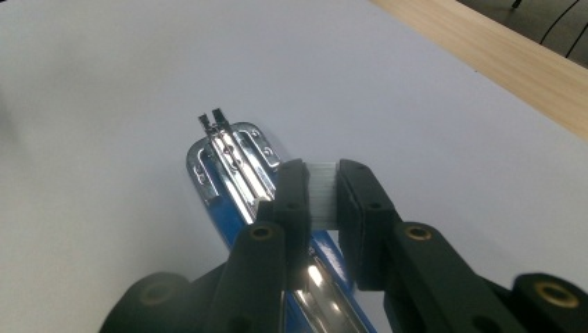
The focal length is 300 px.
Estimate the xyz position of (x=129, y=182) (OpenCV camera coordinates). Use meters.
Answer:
(-0.115, 0.012, 0.210)

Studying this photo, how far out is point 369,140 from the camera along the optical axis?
0.216 m

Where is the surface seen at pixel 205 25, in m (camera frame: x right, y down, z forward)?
(-0.088, -0.140, 0.300)

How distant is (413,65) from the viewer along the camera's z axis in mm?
252

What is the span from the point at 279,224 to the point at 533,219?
18.1 centimetres

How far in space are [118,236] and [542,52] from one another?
1.280ft

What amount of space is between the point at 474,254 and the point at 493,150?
0.078 meters

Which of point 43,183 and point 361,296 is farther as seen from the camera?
point 43,183

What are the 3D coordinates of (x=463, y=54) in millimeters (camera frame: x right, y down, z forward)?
(164, -107, 288)

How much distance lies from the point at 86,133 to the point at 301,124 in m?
0.169

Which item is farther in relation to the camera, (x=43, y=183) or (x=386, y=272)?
(x=43, y=183)

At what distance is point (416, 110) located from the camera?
0.227 meters

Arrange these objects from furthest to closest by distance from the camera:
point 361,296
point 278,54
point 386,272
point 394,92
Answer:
point 278,54 → point 394,92 → point 361,296 → point 386,272

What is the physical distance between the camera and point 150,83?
0.857ft

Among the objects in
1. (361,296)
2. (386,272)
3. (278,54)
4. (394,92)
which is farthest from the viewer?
(278,54)

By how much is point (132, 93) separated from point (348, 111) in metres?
0.182

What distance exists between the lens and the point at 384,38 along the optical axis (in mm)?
273

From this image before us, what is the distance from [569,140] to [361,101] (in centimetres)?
14.3

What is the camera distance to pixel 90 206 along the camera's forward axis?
0.662 ft

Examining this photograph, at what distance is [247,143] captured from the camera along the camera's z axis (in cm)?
19.8

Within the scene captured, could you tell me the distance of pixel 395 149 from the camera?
210mm

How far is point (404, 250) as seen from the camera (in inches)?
2.51

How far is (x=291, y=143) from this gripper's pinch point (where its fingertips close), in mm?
109

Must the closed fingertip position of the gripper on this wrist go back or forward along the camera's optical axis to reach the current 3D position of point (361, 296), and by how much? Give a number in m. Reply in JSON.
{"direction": "forward", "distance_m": 0.051}

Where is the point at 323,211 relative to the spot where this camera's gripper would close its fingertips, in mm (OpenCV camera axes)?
(0, 7, -20)

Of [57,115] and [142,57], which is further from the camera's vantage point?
[142,57]

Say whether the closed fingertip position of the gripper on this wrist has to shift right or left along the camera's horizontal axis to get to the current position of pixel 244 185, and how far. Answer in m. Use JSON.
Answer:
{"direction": "left", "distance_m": 0.036}
